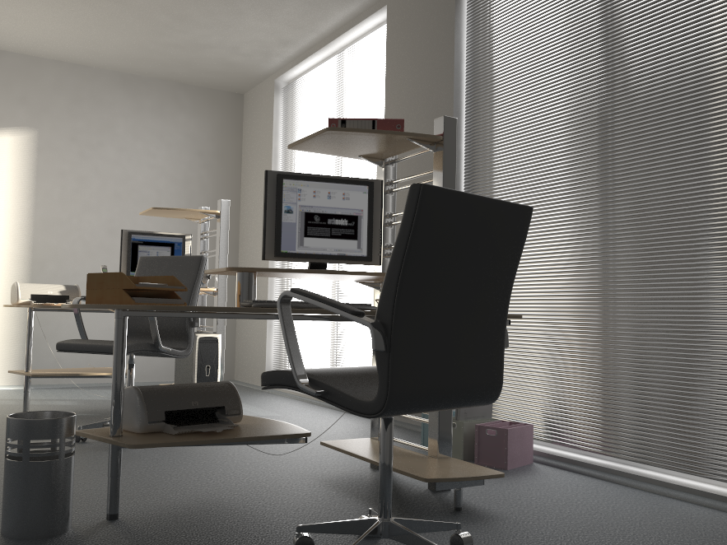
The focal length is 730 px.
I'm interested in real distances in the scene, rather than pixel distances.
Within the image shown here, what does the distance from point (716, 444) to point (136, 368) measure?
5391mm

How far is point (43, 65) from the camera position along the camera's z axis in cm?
664

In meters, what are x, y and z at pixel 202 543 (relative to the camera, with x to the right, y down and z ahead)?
(-0.50, 0.84, 2.25)

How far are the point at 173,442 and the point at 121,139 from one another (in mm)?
5180

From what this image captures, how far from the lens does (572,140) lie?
3692 millimetres

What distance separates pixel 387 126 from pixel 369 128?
0.25 ft

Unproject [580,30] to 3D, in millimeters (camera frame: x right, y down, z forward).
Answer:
(1094, -1220, 3678)

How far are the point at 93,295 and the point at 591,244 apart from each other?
2.28 metres

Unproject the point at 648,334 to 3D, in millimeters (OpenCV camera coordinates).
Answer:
(1263, 276, 3240)

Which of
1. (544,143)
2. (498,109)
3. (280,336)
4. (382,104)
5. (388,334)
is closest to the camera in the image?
(388,334)

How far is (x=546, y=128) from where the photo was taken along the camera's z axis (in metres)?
3.86

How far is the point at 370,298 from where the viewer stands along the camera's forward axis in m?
5.30

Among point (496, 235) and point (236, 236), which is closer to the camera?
point (496, 235)

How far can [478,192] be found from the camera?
170 inches

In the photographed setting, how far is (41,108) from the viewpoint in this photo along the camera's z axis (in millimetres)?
6620

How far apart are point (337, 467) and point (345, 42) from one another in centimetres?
375

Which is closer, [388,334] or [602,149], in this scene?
[388,334]

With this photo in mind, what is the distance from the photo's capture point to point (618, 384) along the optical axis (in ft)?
11.0

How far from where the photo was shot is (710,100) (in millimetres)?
3032

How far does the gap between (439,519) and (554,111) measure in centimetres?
223

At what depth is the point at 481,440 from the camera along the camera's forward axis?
356cm

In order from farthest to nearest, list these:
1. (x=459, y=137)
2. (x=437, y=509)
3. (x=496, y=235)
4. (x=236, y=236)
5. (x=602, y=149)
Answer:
(x=236, y=236), (x=459, y=137), (x=602, y=149), (x=437, y=509), (x=496, y=235)

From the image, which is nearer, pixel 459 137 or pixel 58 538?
pixel 58 538
